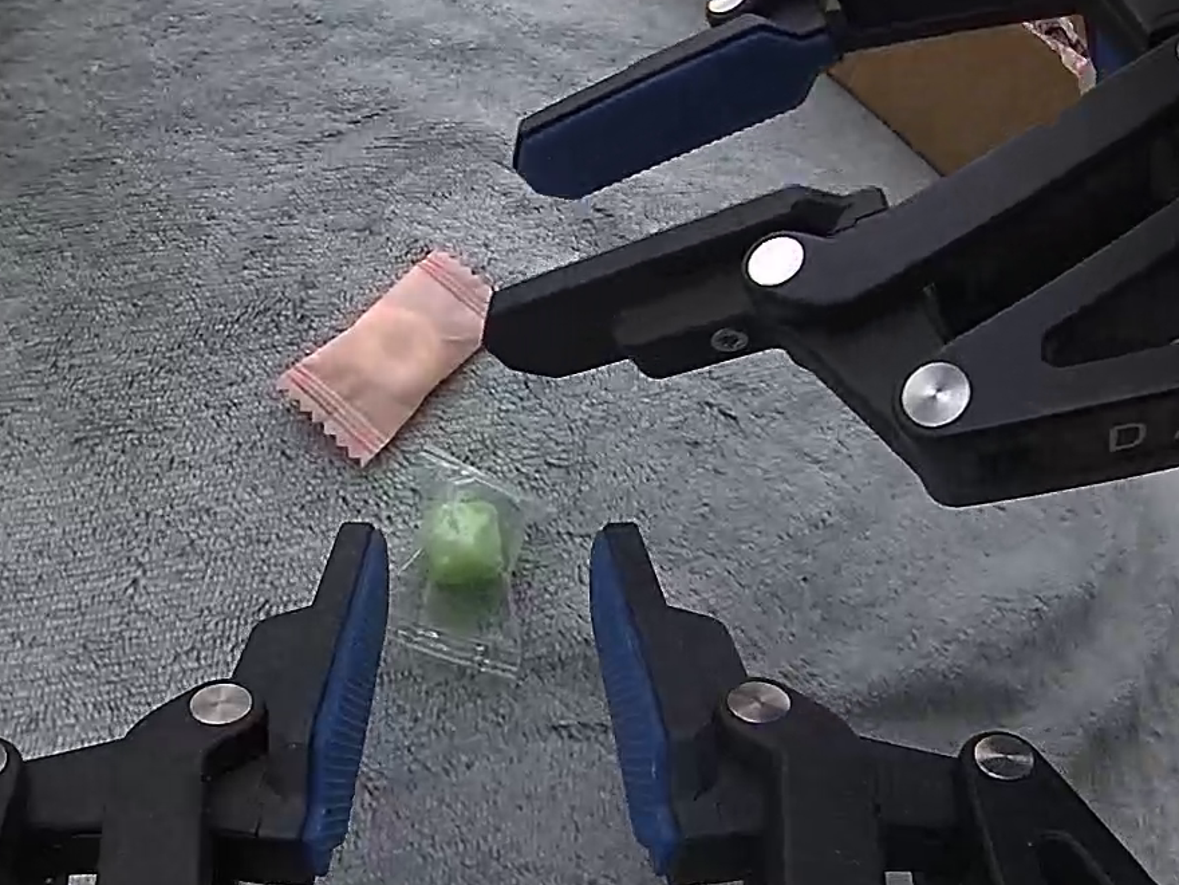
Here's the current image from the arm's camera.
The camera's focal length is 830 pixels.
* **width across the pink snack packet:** 2.0 cm
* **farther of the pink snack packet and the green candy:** the pink snack packet
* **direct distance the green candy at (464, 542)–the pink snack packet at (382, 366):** 4.0 cm
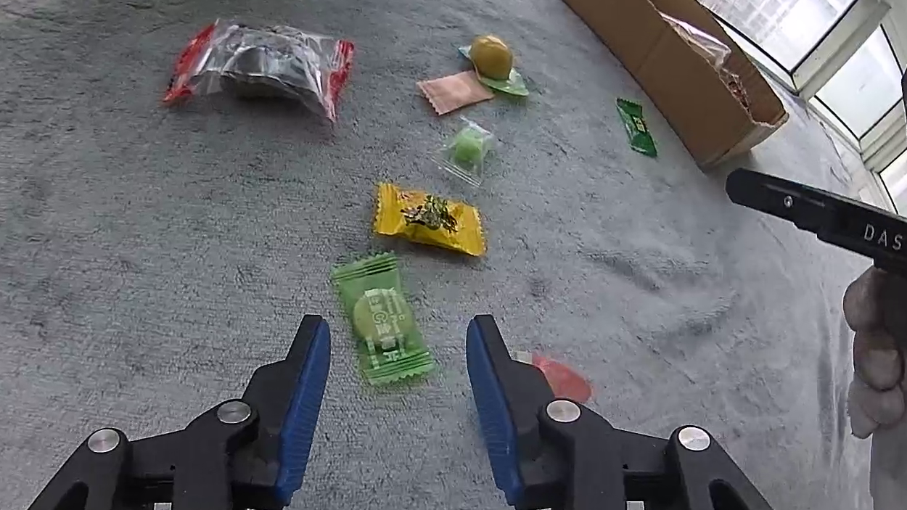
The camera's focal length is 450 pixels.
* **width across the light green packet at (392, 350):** 2.2 cm
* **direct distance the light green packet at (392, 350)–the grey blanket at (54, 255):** 13.3 cm
